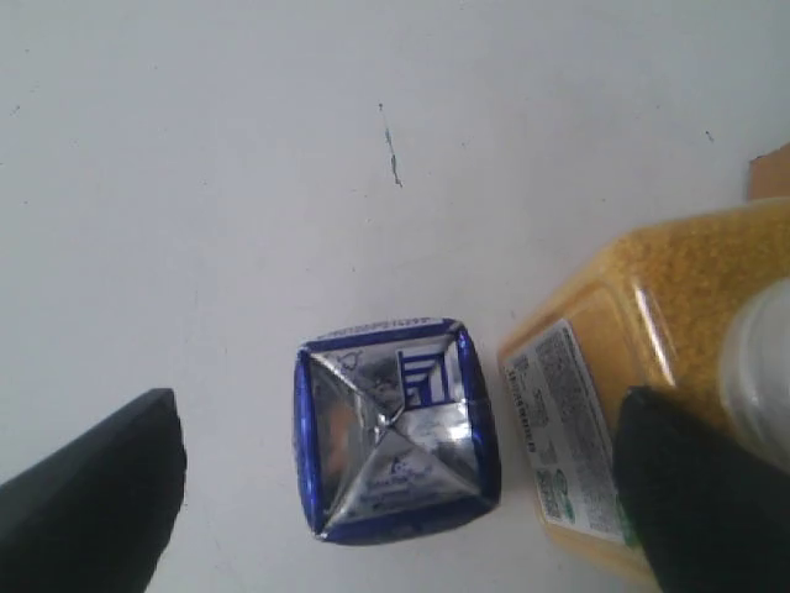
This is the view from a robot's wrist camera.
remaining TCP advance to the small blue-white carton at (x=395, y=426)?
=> Around 2.4 centimetres forward.
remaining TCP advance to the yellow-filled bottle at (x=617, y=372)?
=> Around 1.1 centimetres forward.
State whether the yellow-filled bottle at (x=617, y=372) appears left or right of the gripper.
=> Hmm, right.
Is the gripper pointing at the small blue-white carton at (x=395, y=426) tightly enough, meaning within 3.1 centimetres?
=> yes
